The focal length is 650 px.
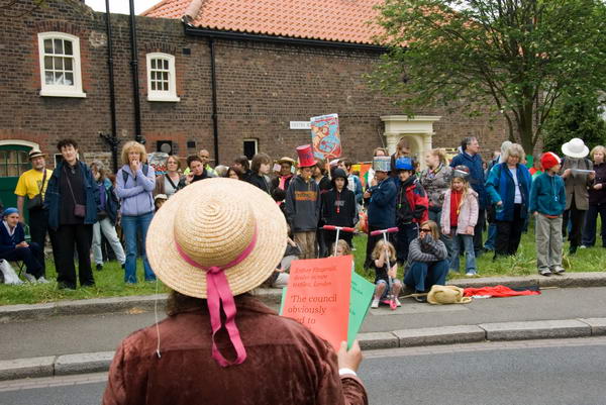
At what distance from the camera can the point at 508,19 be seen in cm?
1689

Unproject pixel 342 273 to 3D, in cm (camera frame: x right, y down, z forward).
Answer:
(14, 26, 234)

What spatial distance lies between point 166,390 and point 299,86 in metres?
20.3

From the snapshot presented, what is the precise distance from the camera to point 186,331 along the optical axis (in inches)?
73.8

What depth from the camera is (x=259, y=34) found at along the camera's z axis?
20.7 meters

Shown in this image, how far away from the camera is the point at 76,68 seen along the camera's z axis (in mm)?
18328

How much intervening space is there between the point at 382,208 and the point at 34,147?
11.8m

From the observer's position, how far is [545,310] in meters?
8.16

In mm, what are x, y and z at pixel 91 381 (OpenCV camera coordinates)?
(-1990, 1681, 6102)

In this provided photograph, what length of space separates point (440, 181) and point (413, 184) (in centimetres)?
85

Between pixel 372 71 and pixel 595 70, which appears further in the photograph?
pixel 372 71

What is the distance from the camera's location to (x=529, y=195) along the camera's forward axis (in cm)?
1064

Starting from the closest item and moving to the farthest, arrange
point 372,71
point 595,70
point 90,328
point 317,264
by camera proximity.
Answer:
point 317,264
point 90,328
point 595,70
point 372,71

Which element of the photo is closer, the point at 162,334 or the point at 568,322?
the point at 162,334

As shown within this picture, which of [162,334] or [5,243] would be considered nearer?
[162,334]

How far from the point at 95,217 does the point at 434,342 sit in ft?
15.5

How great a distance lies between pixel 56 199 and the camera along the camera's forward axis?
27.7ft

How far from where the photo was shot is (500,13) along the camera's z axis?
55.1ft

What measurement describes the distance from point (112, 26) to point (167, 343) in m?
18.4

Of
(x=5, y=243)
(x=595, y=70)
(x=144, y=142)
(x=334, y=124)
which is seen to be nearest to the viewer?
(x=5, y=243)

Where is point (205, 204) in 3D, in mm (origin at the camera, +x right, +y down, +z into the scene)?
(-290, 6, 1928)

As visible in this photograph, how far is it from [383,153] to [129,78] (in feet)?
31.7

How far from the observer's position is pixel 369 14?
81.1 feet
